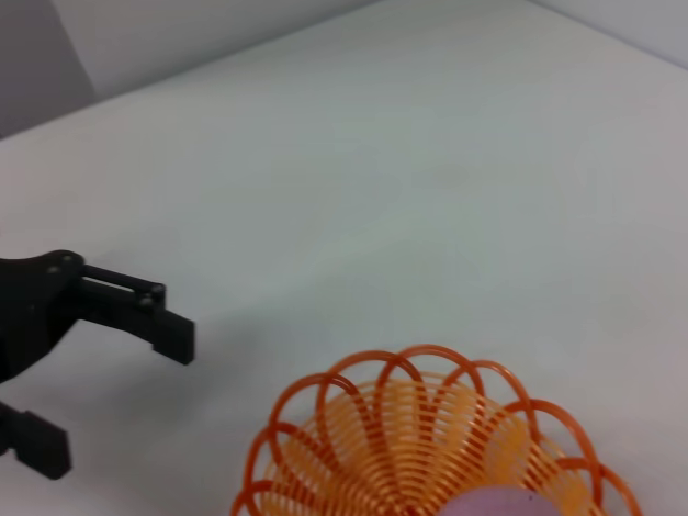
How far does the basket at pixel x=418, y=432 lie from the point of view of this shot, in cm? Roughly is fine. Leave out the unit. 27
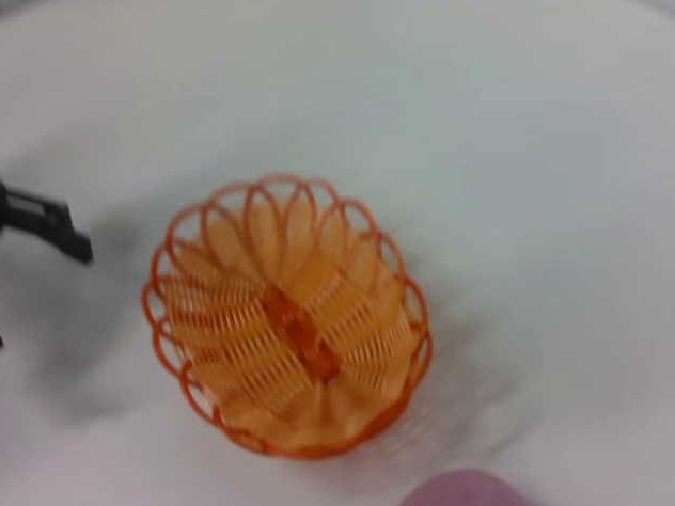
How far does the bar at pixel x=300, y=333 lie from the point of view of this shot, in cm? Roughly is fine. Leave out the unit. 34
